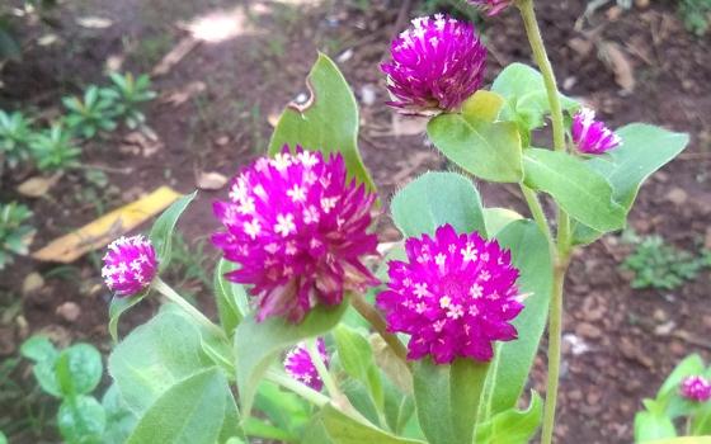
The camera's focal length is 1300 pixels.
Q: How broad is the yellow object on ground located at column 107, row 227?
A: 0.014 m
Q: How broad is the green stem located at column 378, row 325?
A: 0.003 m
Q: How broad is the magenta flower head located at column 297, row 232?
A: 0.032 m
